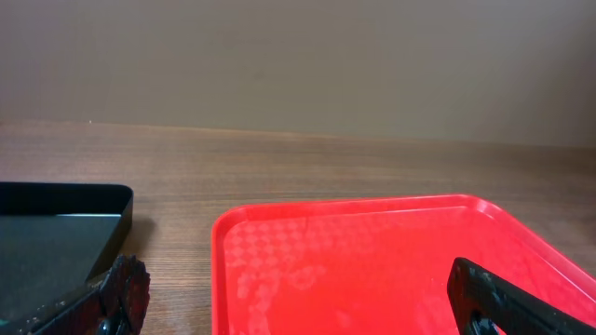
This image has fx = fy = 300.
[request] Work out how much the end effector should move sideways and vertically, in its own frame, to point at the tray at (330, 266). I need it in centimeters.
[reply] right by 3.4 cm / down by 16.2 cm
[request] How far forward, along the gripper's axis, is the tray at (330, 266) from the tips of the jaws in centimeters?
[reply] ~17.1 cm
